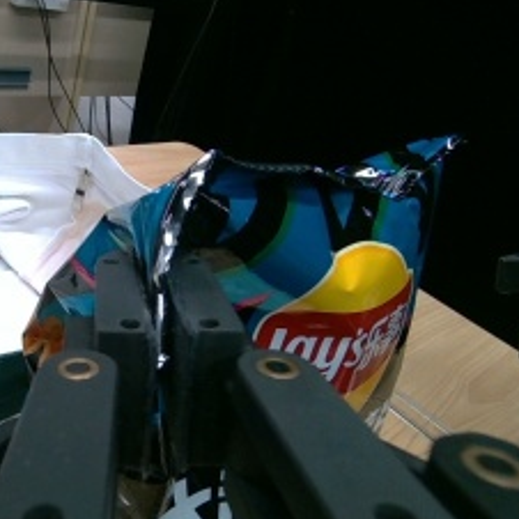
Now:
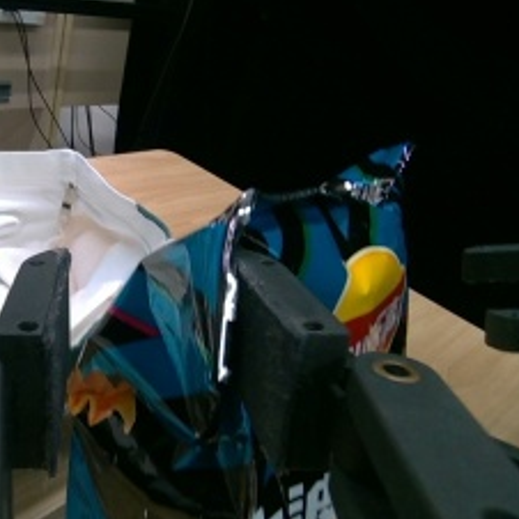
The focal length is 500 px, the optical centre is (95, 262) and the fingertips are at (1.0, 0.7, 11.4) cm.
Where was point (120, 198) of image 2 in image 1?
[137, 187]
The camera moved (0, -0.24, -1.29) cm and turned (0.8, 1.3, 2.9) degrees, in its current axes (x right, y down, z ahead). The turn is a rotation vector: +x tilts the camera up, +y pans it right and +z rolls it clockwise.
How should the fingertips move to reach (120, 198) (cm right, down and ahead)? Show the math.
In image 1: (137, 187)
Lens distortion: small
With the camera's turn undone = (137, 187) rotated by (-0.8, -1.3, -2.9) degrees = (122, 192)
Parallax in y = 192 - 198 = -6 px, too small to triangulate
Depth by eye ≈ 34.9 cm
Right of the camera = (x - centre x) × depth / focal length = (120 - 95) × 34.9 / 500 = 1.7 cm
Down from the camera = (y - centre y) × depth / focal length = (198 - 262) × 34.9 / 500 = -4.5 cm
Offset = (right, down, depth) - fingertips = (1.7, -4.5, 34.9) - (1.0, 0.7, 11.4) = (0.7, -5.2, 23.5) cm
Between the fingers? no
